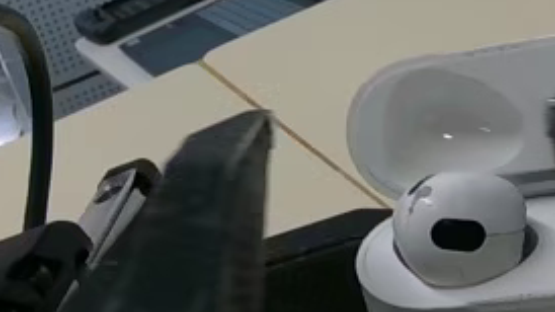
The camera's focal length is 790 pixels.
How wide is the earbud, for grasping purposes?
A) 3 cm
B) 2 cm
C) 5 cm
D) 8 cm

B

